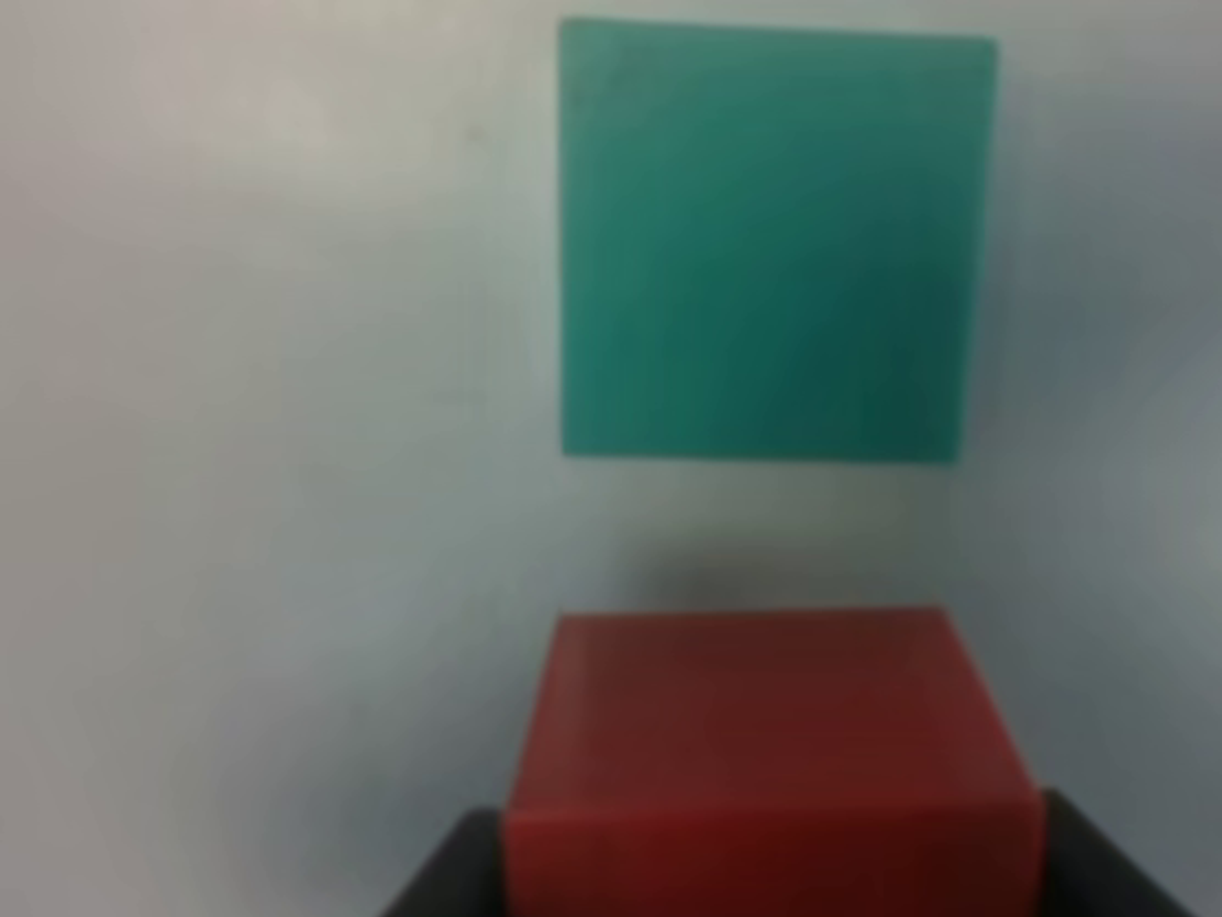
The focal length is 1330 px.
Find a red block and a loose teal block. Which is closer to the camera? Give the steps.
Red block: at (770, 792), depth: about 10.7 cm
Loose teal block: at (765, 236), depth: about 16.2 cm
Comparison: 10.7 < 16.2
Answer: red block
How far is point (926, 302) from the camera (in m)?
0.166
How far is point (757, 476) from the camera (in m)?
0.171
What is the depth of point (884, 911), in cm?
10.7
